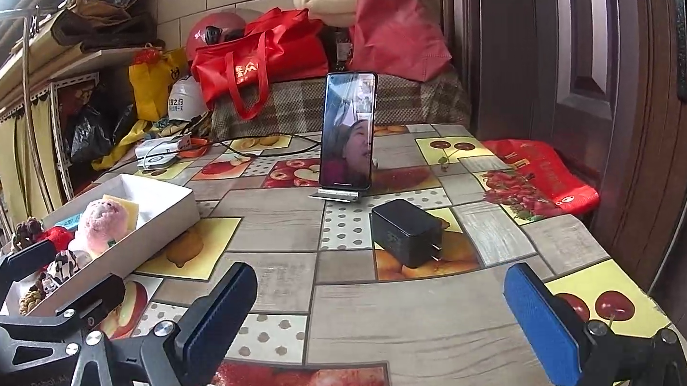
Along whichever side is longest, how long is the black charger at (406, 231) in millimeters? 75
The black charger at (406, 231) width in millimeters? 52
So how long's the phone at (350, 92) in millimeters? 159
Camera-to-black charger at (406, 231) range in millimeters? 253
Which is further off, the white helmet at (184, 105) or the phone at (350, 92)? white helmet
